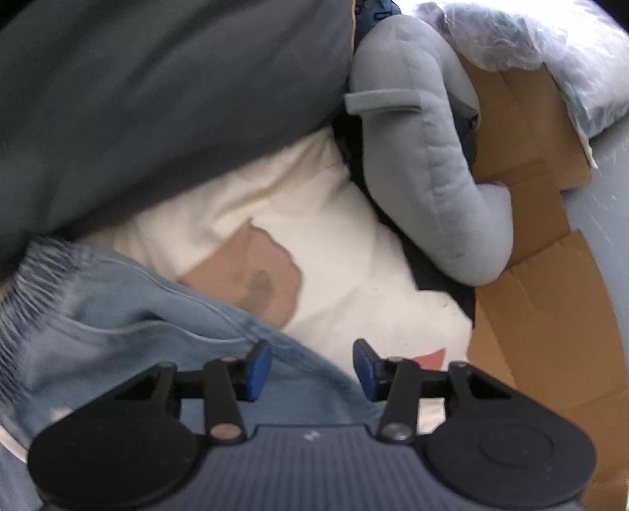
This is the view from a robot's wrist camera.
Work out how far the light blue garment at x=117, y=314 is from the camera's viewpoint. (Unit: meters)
approx. 0.138 m
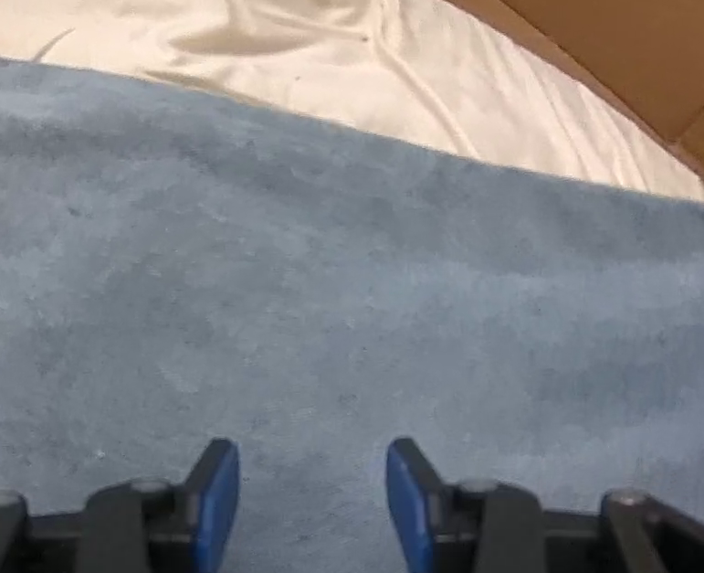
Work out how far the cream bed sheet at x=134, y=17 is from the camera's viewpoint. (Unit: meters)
approx. 0.297 m
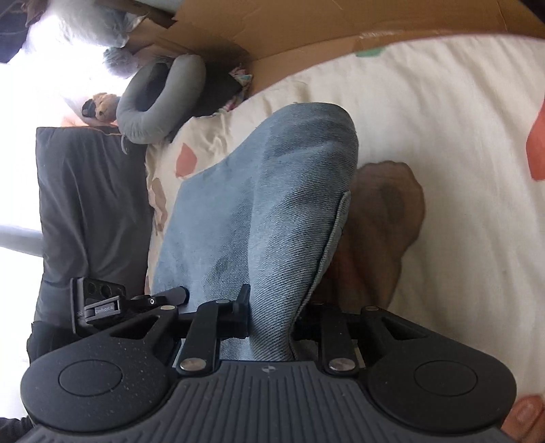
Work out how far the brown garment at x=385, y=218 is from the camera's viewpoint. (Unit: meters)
approx. 0.197 m
